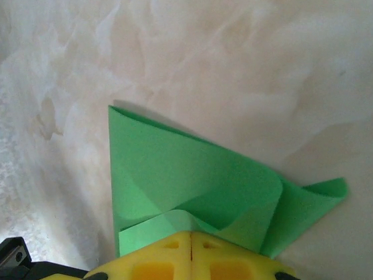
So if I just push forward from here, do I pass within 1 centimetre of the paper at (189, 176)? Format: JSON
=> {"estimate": false}
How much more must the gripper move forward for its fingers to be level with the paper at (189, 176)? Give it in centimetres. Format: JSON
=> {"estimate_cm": 0.6}
